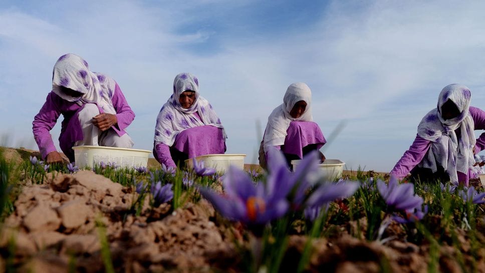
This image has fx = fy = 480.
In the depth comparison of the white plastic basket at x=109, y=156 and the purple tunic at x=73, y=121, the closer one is the white plastic basket.
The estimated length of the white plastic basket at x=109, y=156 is 0.47 m.
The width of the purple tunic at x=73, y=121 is 0.48 m.
